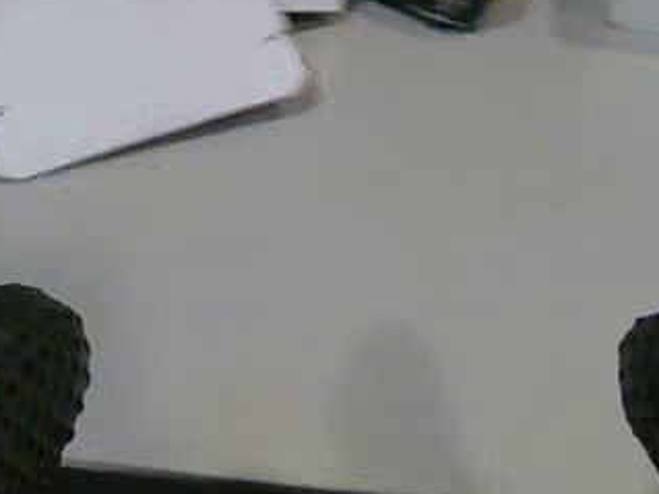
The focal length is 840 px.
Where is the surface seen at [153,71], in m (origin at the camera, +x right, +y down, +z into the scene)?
(-0.048, -0.048, 0.227)

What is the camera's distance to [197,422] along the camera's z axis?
15.6 cm

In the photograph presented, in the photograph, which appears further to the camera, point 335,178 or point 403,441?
point 335,178

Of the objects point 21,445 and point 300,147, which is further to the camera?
point 300,147

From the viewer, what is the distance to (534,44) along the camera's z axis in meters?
0.284

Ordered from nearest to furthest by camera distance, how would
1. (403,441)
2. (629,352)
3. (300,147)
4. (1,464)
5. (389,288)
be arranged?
(1,464) < (629,352) < (403,441) < (389,288) < (300,147)

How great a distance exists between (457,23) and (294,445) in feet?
0.594

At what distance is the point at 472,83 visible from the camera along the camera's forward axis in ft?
0.855

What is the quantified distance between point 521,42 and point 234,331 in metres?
0.164

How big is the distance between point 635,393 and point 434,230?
0.351ft

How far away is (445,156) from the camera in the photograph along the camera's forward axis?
0.228 metres

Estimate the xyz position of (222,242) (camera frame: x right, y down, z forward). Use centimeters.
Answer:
(-2.5, -0.1, 19.5)

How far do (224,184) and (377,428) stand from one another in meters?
0.083

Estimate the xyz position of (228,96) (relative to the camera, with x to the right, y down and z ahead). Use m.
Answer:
(-0.028, -0.041, 0.225)

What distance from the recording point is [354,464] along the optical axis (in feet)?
0.495

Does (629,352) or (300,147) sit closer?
(629,352)

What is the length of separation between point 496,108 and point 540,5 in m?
0.082

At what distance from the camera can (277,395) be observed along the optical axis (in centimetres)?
16.2

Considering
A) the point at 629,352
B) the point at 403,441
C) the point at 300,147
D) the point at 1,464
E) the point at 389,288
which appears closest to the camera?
the point at 1,464

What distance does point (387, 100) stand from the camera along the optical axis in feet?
0.816

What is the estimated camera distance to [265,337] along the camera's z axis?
0.173 m

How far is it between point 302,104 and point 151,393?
113mm

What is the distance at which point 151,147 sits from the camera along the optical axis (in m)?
0.224
